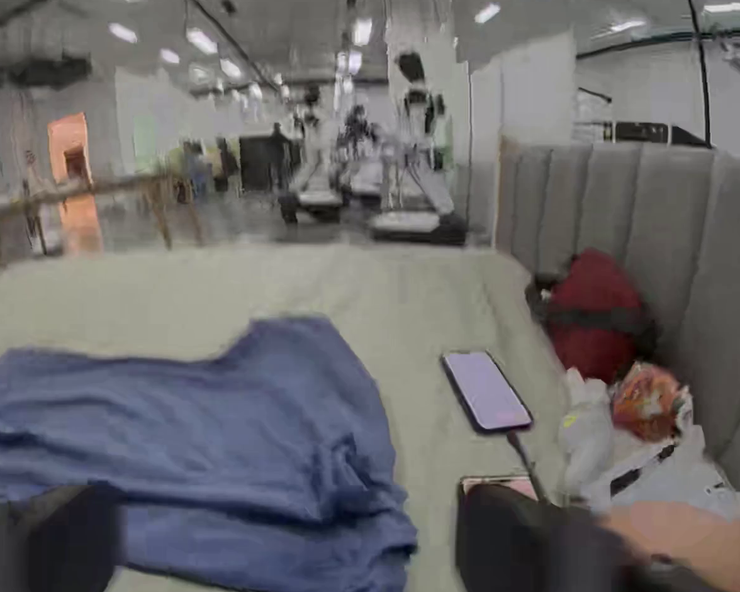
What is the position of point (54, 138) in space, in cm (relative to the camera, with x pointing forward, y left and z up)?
(499.1, 634.2, 359.6)

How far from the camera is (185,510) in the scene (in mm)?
240

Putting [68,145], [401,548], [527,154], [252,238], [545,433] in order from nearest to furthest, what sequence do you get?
[401,548], [545,433], [527,154], [252,238], [68,145]

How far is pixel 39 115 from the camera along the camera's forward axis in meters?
4.676

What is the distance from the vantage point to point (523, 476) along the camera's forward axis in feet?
1.034

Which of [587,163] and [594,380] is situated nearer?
[594,380]

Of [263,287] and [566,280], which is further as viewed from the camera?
[263,287]

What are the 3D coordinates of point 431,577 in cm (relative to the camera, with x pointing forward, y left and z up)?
(21.7, -6.0, -21.1)

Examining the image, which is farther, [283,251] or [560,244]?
[283,251]

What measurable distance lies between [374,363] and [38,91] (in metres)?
9.064

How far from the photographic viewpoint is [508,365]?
1.672ft

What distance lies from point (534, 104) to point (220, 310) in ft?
9.554

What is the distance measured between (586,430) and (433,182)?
242.4 cm

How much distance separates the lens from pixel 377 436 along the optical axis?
0.350 meters

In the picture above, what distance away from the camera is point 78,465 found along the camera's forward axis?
0.251 metres

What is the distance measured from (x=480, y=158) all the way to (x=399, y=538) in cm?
394.3

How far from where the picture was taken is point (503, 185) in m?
1.072

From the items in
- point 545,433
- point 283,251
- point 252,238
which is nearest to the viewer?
point 545,433

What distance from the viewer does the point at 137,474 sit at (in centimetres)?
26.0

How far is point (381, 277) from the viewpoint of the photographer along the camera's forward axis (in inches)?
33.84

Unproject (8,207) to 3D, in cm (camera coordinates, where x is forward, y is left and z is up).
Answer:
(154.9, 245.7, 71.2)

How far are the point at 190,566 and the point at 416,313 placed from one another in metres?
0.543

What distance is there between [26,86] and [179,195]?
409.7 cm
